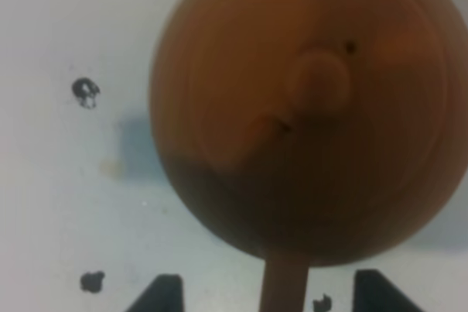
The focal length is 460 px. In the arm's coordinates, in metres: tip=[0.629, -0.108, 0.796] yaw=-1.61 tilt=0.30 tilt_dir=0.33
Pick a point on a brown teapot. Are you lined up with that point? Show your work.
Brown teapot: at (316, 127)
Where the gripper would land: (263, 295)
Error right in the image: about 0.012 m
Error up in the image: about 0.043 m
Image right, in the arm's axes = (cos(yaw), sin(yaw)) = (cos(-1.61), sin(-1.61)) = (-0.039, -0.999)
Image up, in the arm's axes = (-sin(yaw), cos(yaw)) = (0.999, -0.039)
Move = error right * image right + error up * image up = 0.012 * (-0.039, -0.999) + 0.043 * (0.999, -0.039) = (0.042, -0.014) m
Goal = tip + move = (0.629, -0.108) + (0.042, -0.014) = (0.671, -0.122) m
Length of the move = sqrt(0.042^2 + (-0.014)^2) = 0.044 m
Lined up (within 0.02 m)? 0.044 >= 0.02, so no
